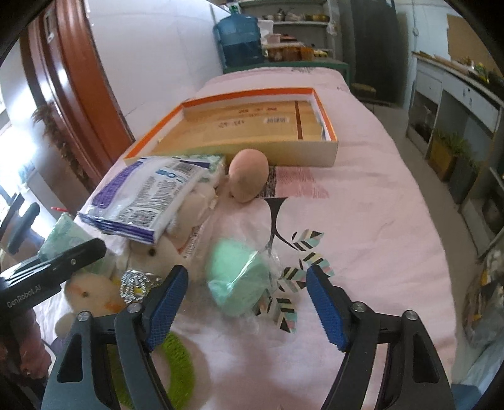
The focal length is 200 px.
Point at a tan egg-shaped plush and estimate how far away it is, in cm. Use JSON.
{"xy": [249, 177], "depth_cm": 18.1}
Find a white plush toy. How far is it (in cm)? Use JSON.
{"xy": [157, 252], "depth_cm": 12.0}
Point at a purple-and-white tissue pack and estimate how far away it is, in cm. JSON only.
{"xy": [148, 196], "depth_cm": 11.7}
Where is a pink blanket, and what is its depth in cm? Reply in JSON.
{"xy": [378, 221], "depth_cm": 15.2}
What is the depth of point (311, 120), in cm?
27.8
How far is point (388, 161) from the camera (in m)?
0.20
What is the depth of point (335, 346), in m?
0.10
